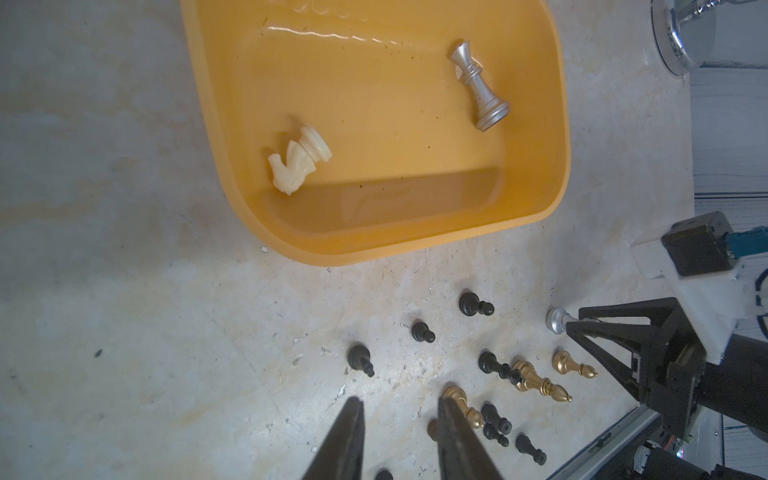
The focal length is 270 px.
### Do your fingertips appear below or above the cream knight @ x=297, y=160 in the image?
Below

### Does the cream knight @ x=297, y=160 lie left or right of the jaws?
Left

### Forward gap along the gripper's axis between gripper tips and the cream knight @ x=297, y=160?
~0.117 m

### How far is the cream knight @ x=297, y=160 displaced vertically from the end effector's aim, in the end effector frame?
0.058 m up

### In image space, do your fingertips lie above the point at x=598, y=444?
Yes

